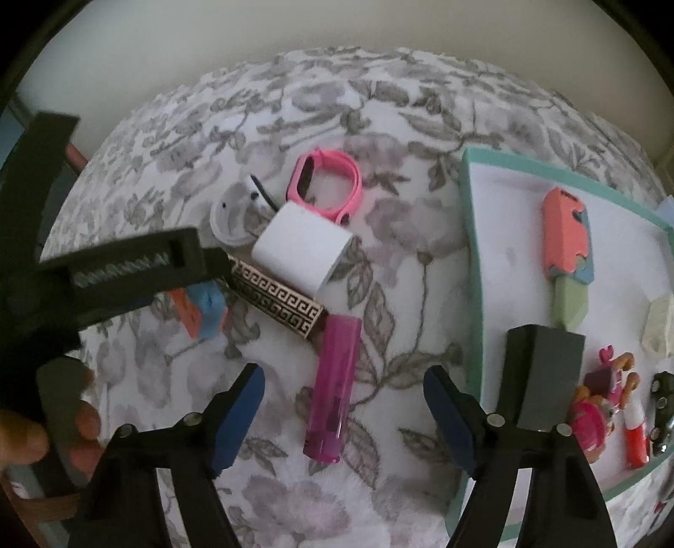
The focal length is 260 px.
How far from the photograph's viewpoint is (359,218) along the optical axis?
0.538 ft

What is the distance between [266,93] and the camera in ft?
0.79

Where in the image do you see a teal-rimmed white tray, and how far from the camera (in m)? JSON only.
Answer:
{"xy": [472, 236], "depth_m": 0.125}

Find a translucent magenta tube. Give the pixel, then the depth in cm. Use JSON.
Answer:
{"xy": [333, 388], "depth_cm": 12.5}

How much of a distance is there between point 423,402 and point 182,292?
0.15m

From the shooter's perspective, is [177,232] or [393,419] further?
[393,419]

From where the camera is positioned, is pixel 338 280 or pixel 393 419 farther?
pixel 338 280

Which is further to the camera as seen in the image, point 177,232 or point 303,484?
point 303,484

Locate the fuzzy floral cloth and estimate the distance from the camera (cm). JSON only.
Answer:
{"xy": [396, 127], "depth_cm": 18.5}

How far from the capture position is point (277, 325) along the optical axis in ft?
0.50

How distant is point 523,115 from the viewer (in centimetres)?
16.0

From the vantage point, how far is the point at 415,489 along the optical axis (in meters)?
0.11

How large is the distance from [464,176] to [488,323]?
0.303 feet

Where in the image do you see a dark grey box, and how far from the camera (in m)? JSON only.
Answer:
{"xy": [548, 371], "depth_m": 0.090}

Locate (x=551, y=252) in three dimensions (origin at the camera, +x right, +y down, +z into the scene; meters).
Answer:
(0.131, -0.027, 0.121)

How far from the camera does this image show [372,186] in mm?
170

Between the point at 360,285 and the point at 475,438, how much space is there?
10.5cm

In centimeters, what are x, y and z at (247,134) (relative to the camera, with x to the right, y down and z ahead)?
(-9.7, -16.8, 21.6)

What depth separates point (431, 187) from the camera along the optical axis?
16.3 cm

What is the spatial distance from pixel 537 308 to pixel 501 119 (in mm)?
182

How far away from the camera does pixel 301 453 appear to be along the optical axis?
0.13 metres
